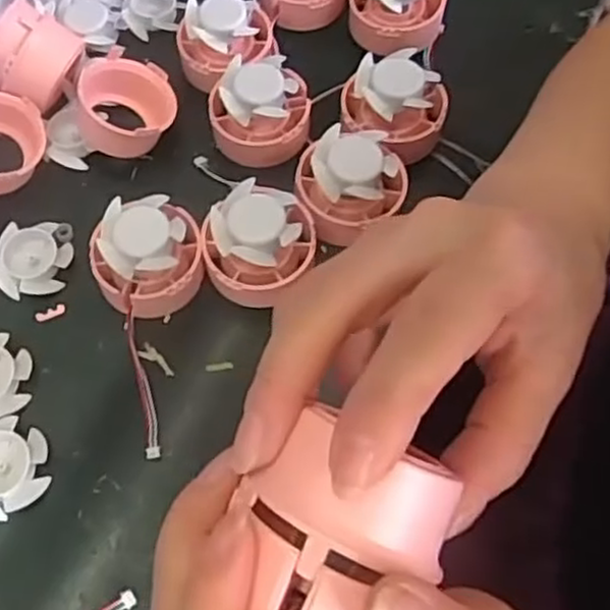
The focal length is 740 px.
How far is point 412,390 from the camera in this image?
17.9 cm

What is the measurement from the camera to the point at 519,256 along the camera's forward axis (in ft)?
0.666

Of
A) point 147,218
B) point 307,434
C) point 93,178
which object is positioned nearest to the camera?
point 307,434

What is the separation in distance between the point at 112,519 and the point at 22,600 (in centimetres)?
4.6

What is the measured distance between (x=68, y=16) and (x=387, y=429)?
34.5cm

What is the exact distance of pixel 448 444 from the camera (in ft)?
0.732

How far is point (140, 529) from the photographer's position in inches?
12.62

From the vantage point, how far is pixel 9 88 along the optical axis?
0.372 metres

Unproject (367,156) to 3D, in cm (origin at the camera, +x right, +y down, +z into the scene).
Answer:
(2.9, -7.2, 35.8)

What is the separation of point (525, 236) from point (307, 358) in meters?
0.068

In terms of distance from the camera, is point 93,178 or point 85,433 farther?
point 93,178

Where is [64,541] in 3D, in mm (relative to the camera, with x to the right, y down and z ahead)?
(-102, 99, 319)

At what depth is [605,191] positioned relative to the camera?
28.1 centimetres

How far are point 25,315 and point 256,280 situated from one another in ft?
0.378

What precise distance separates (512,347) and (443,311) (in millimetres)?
49

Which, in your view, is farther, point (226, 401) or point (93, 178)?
point (93, 178)

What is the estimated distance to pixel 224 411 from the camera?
1.118ft

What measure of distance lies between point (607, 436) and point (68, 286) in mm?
321

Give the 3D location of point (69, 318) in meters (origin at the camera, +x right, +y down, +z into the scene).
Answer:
(-0.116, 0.007, 0.359)

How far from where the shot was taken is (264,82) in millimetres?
374

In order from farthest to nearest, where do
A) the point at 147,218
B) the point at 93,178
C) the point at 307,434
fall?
1. the point at 93,178
2. the point at 147,218
3. the point at 307,434

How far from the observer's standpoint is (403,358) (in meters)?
0.181

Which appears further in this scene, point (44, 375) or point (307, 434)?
point (44, 375)
